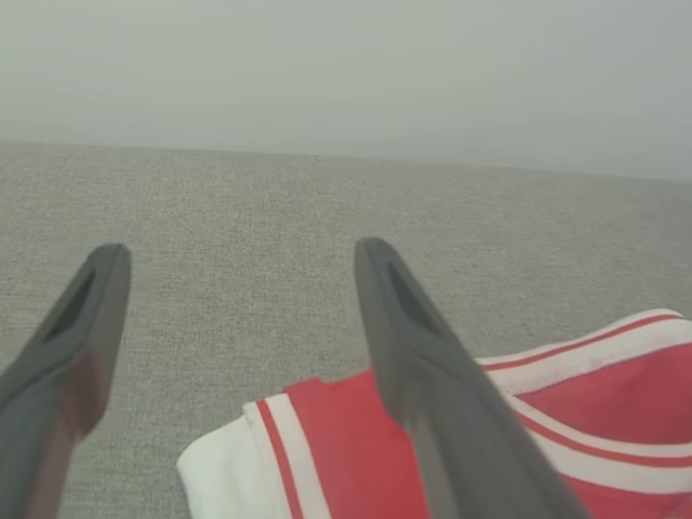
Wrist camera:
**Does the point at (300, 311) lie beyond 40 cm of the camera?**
Nope.

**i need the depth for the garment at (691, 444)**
I'd say 22.4 cm.

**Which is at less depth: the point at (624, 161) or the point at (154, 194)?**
That's the point at (154, 194).

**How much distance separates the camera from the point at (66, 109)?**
Somewhere near 54.3 cm.

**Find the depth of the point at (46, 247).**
28.2 cm.

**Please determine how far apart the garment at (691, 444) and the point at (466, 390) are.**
roughly 18.9 cm

